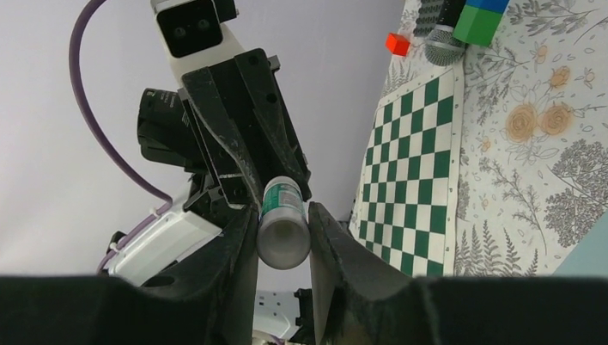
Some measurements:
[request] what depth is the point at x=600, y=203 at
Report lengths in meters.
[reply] roughly 0.297m
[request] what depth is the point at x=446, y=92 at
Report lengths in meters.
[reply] roughly 0.520m
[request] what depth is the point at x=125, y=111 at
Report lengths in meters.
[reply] roughly 0.755m
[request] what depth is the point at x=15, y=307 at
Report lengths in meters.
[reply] roughly 0.031m
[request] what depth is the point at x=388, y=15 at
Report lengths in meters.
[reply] roughly 0.773m
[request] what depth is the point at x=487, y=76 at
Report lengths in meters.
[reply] roughly 0.443m
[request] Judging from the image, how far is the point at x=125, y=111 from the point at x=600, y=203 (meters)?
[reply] roughly 0.772m
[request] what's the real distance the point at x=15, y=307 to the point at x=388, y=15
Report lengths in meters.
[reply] roughly 0.839m
